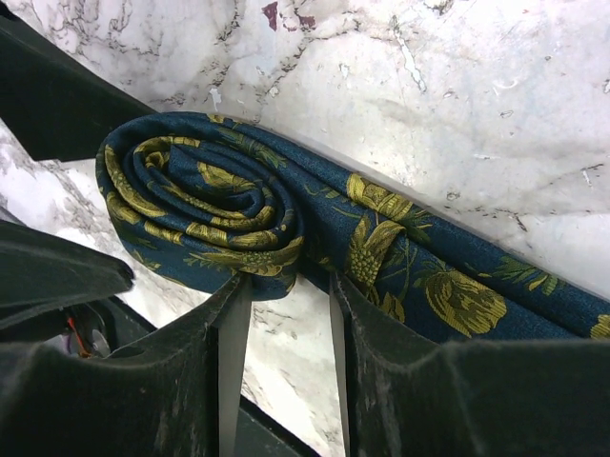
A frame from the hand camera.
> which is deeper pixel column 215, row 285 or pixel column 594, row 44
pixel column 215, row 285
> which is deeper pixel column 369, row 241 or pixel column 477, row 372
pixel column 369, row 241
> which is deeper pixel column 97, row 144 or pixel column 224, row 435
pixel column 97, row 144
> Tell me the distance between pixel column 369, row 241 and pixel column 594, row 44. I need it in centimeters. A rough figure will do.
8cm
> Pixel column 494, row 439 — depth, in centimeters? A rough figure will do.
3cm
> In the actual world, pixel column 477, row 372 is how far from pixel column 97, row 144, in centimeters? A rough figure will do.
19cm
